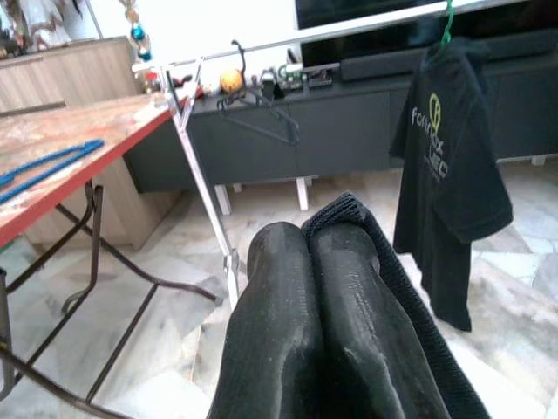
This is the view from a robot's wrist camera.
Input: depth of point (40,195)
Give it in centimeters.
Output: 48cm.
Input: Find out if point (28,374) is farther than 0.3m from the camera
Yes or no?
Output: Yes.
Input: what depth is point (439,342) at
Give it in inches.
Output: 4in.
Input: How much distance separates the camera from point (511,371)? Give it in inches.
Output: 35in.
